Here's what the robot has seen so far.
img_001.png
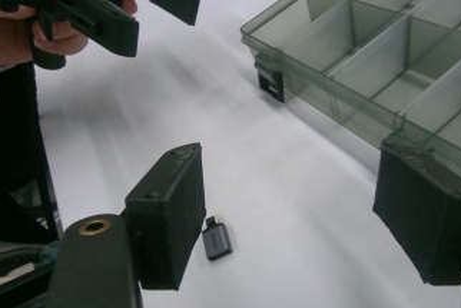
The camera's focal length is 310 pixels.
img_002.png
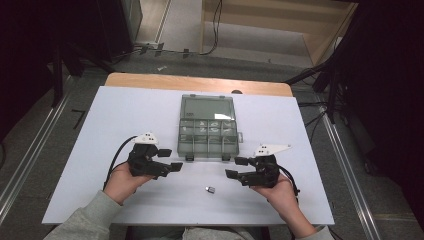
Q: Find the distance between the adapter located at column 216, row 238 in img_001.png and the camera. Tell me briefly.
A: Around 18 cm.
